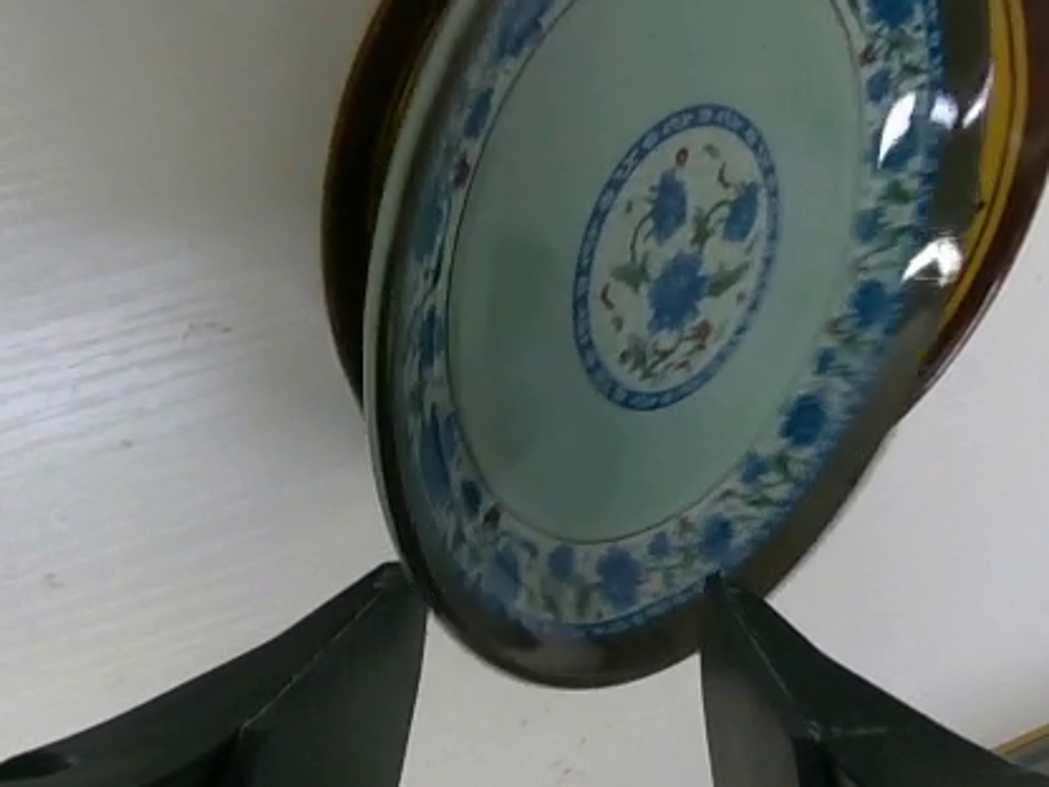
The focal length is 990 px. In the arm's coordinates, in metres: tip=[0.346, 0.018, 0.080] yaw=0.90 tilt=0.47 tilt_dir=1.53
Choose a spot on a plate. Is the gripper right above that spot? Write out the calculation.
Plate: pixel (682, 192)
Spot straight below the gripper: (508, 508)
Error right in the picture ≈ 0.038 m
Error up in the picture ≈ 0.043 m
Picture right, in the arm's axes = (cos(yaw), sin(yaw)) = (cos(0.90), sin(0.90)) = (0.622, 0.783)
Picture up, in the arm's axes = (-sin(yaw), cos(yaw)) = (-0.783, 0.622)
Move = error right × picture right + error up × picture up = 0.038 × (0.622, 0.783) + 0.043 × (-0.783, 0.622) = (-0.010, 0.056) m
Goal = tip + move = (0.346, 0.018) + (-0.010, 0.056) = (0.336, 0.074) m
Distance to move = √((-0.010)² + 0.056²) = 0.057 m
Lined up (within 0.02 m)? 0.057 ≥ 0.02, so no
